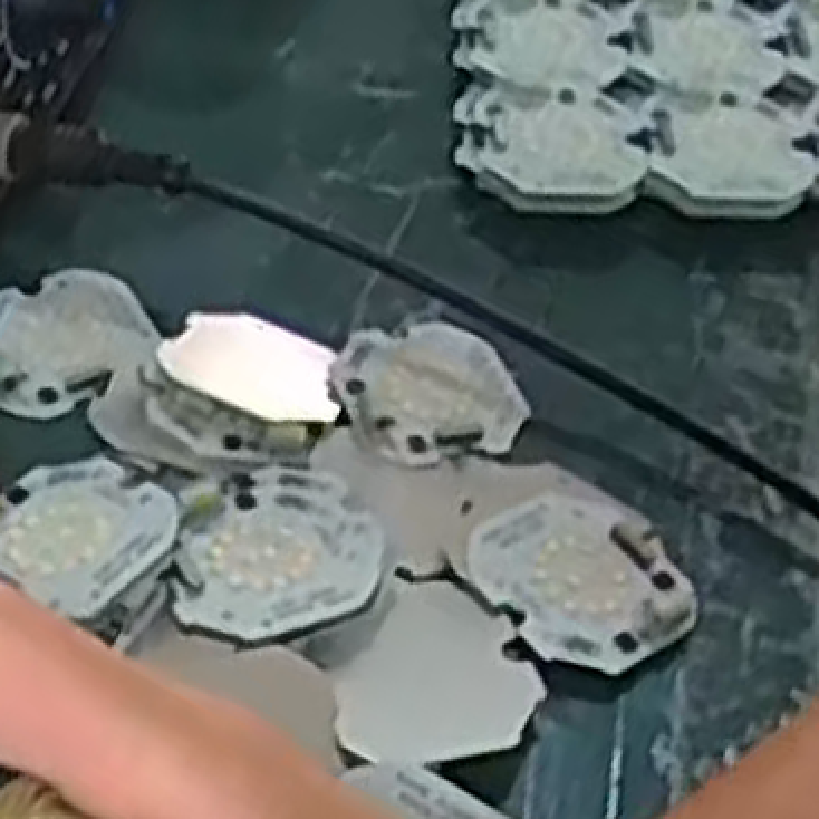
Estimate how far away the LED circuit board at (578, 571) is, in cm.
40.2
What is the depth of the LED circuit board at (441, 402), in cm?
44.5
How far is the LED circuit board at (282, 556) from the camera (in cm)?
38.8
